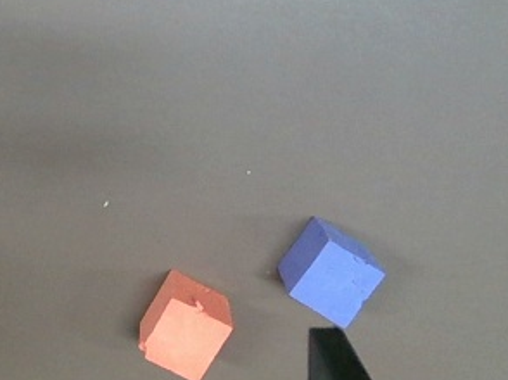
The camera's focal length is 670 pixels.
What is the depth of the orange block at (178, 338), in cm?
56.6
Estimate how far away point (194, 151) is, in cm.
59.5
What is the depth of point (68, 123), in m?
0.592
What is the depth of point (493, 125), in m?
0.585
